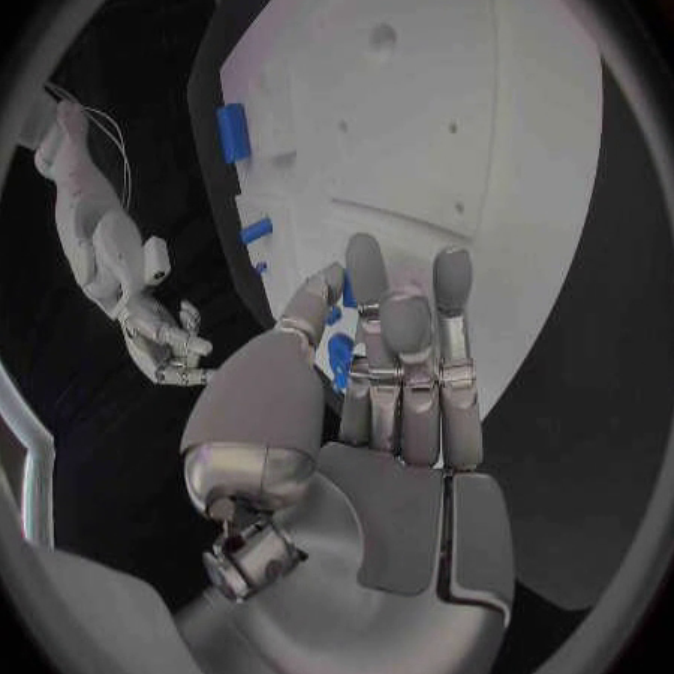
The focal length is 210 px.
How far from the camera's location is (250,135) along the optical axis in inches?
7.33

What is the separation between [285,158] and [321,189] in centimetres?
5.8

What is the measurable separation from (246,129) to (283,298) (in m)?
0.19

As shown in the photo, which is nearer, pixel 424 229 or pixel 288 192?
pixel 424 229

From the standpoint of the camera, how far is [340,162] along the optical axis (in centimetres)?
12.4

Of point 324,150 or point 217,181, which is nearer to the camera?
point 324,150

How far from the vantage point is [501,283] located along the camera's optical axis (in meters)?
0.09

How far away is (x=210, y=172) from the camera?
34.2 centimetres

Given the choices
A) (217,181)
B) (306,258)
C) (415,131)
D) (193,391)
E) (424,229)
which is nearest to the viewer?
(415,131)

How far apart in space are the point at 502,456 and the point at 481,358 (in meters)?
0.09

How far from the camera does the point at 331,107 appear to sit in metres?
0.11

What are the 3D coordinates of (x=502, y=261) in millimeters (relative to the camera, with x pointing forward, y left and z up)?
(83, -87, 31)

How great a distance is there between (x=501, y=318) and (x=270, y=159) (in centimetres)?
23.7

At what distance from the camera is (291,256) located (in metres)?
0.22

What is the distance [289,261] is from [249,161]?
0.13 metres

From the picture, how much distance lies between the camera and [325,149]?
0.419 ft

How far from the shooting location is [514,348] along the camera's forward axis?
93 mm

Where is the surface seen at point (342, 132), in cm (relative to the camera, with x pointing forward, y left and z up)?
(11.1, -0.4, 11.1)

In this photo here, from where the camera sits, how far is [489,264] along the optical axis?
89 millimetres

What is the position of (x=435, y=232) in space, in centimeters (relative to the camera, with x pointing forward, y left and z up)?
(10.5, -5.7, 4.8)

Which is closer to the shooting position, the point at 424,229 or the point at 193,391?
the point at 424,229

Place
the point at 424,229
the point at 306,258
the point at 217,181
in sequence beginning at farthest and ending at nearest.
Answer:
the point at 217,181 > the point at 306,258 > the point at 424,229

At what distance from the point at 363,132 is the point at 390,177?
0.03 metres
